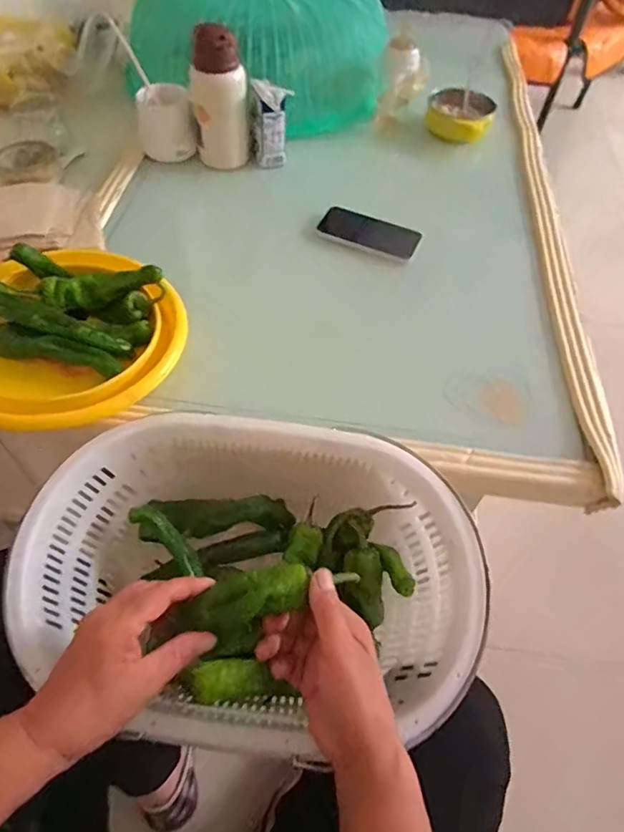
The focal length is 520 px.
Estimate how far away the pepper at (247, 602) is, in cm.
39.3
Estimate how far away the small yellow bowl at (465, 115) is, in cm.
89.9
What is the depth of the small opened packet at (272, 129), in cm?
79.1
